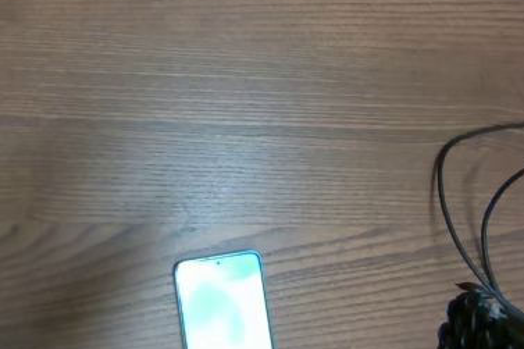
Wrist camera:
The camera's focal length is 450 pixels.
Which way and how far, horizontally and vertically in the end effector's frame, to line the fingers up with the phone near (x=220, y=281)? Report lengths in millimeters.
16 right, 188 down
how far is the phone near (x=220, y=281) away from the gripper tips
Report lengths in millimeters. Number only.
299
